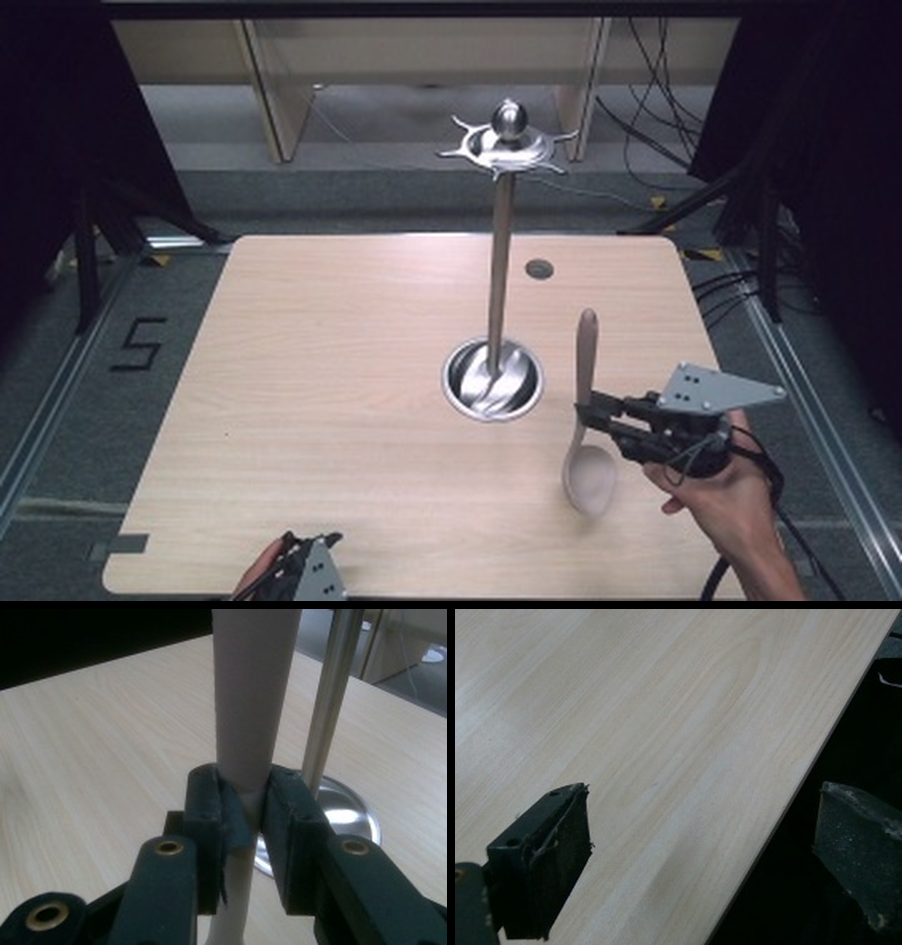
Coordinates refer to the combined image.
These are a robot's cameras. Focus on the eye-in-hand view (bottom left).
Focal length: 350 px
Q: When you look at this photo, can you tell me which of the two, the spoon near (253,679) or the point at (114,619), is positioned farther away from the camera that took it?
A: the point at (114,619)
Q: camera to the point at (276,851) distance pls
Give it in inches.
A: roughly 3.4 in
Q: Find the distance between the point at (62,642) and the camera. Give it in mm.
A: roughly 833 mm
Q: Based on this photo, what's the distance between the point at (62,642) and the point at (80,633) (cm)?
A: roughly 5.5 cm
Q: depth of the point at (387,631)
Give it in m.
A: roughly 1.753 m
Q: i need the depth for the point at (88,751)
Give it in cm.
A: roughly 41.5 cm
